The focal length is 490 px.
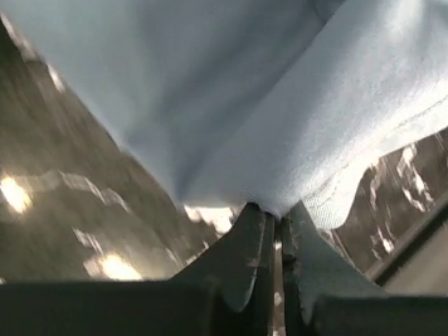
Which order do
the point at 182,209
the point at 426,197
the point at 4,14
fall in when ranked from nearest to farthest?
the point at 4,14 < the point at 182,209 < the point at 426,197

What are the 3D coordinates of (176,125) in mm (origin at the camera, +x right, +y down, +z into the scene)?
(-19, -18, 208)

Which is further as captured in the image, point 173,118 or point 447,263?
point 447,263

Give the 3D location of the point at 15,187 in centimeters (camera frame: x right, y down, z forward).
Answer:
(-8.1, 0.8, 20.5)

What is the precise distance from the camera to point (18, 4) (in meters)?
0.17

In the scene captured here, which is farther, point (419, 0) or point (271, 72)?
point (271, 72)

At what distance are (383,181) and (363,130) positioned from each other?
0.22m

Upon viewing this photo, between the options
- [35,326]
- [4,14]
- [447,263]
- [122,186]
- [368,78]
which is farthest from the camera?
[447,263]

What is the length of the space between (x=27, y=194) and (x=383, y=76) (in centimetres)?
14.8

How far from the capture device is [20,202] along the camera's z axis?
209 millimetres

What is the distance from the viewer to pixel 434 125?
168mm

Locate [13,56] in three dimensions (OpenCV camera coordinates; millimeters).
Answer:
(-73, -39, 179)

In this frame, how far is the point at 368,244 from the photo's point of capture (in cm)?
36.8

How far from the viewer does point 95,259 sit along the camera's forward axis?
0.24m

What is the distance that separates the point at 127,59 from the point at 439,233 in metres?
0.34

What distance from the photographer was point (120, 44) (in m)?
0.19

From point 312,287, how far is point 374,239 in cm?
31.0

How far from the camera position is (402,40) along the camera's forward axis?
141 mm

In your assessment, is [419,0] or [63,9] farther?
[63,9]

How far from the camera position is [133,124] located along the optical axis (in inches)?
8.16

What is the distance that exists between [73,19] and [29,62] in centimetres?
2.2

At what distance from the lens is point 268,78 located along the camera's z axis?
8.38 inches
